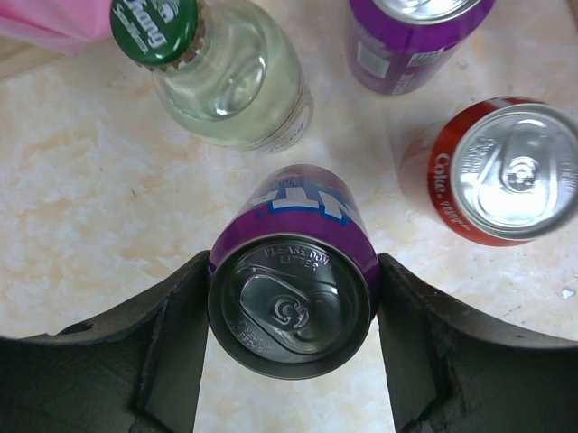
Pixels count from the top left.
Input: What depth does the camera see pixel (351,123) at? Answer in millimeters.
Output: Pixel (351,123) sits about 257 mm away.
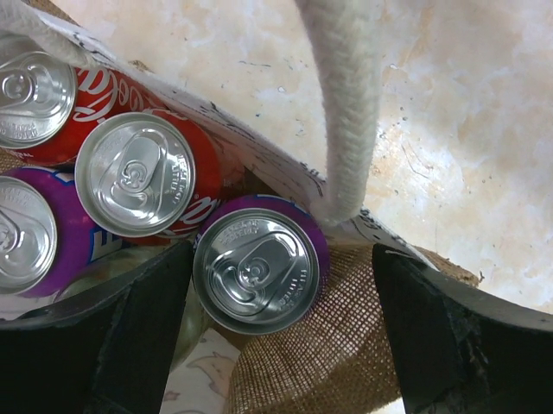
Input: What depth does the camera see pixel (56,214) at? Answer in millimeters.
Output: Pixel (56,214) sits about 148 mm away.
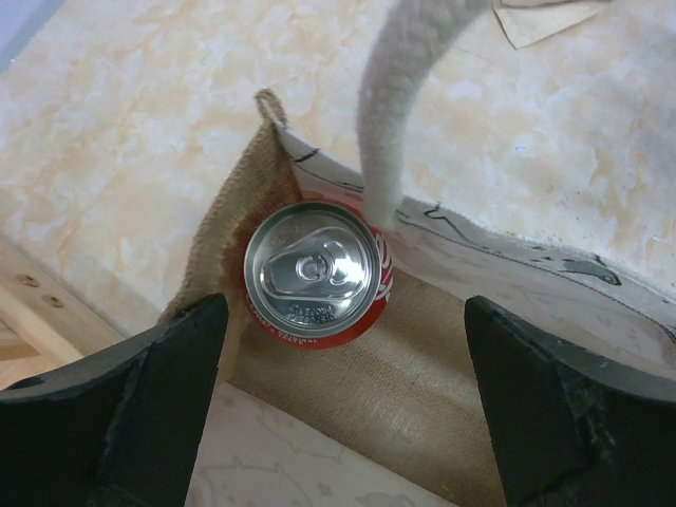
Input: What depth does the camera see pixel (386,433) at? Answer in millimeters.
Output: Pixel (386,433) sits about 260 mm away.
